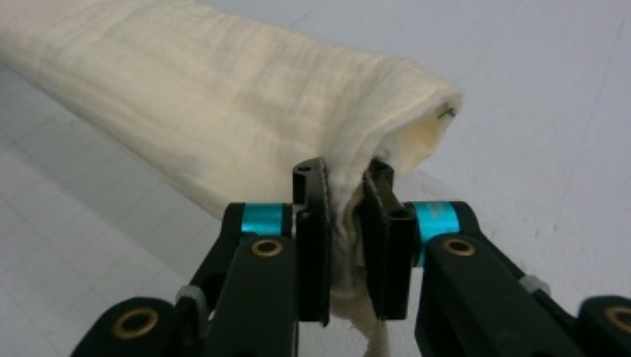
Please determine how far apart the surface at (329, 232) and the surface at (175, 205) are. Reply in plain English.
Estimated: 5.1 inches.
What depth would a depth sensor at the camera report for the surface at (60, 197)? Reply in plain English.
7.4 inches.
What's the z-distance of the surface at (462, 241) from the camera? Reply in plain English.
Around 2.8 inches.
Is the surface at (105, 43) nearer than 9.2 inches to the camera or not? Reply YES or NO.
YES
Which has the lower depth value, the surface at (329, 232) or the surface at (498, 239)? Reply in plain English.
The surface at (329, 232).
